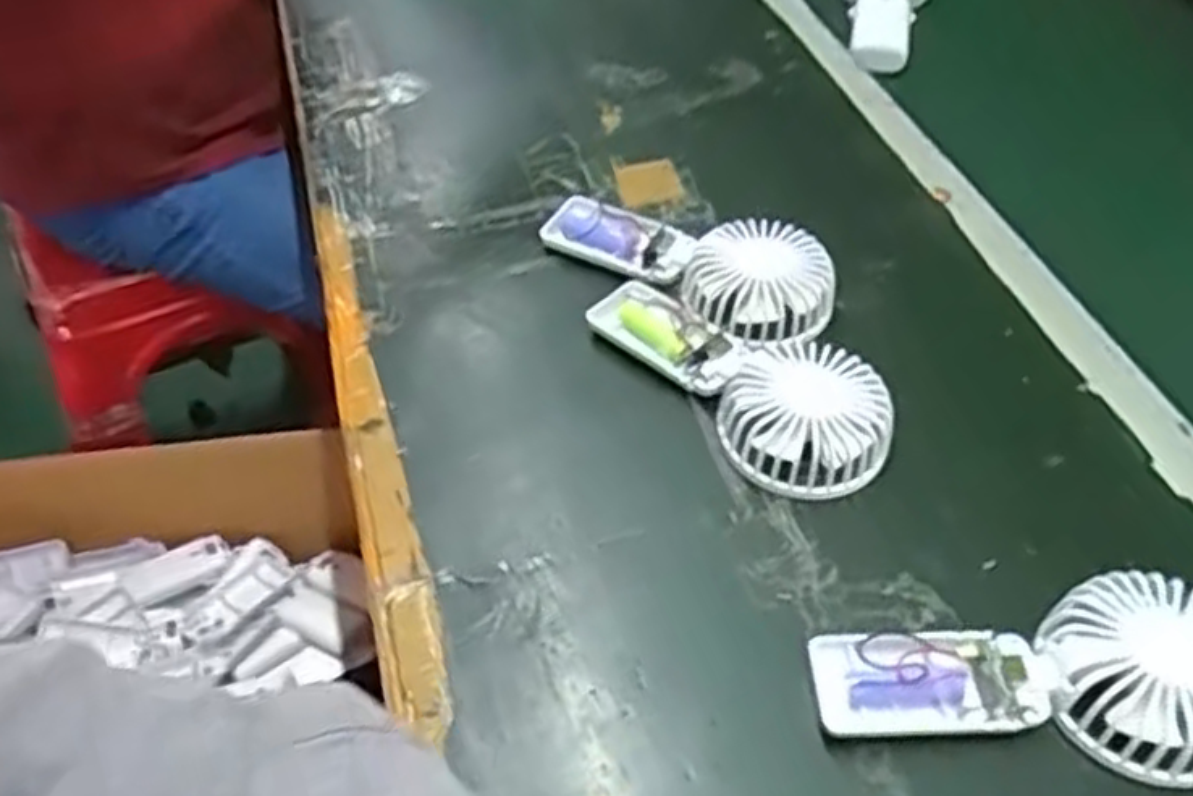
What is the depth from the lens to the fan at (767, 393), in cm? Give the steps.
Edges: (586, 319), (894, 420)
Actual span parallel to the image plane ≈ 18.1 cm
Apparent span = √((894 - 586)² + (420 - 319)²) = 324 px
Focal length ≈ 1060 px
Depth = focal length · actual span / apparent span = 1060 · 18.1 / 324 = 59.2 cm
